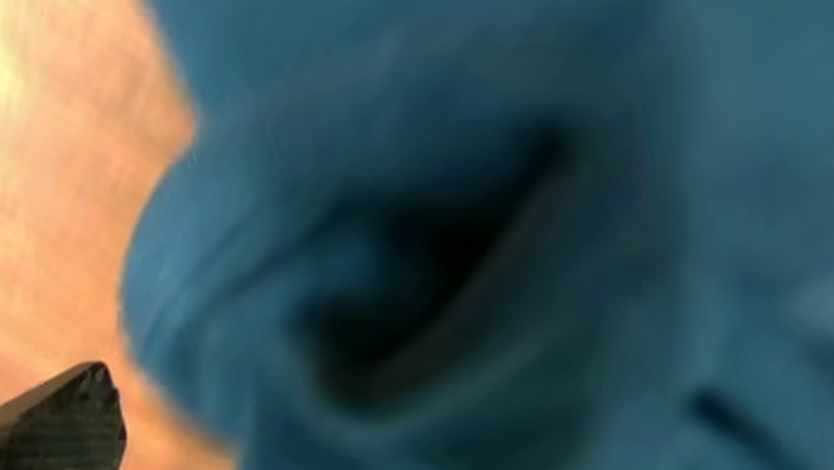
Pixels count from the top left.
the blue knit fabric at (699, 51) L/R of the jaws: Right.
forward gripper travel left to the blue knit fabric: 83 mm.
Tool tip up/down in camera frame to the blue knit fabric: Up.
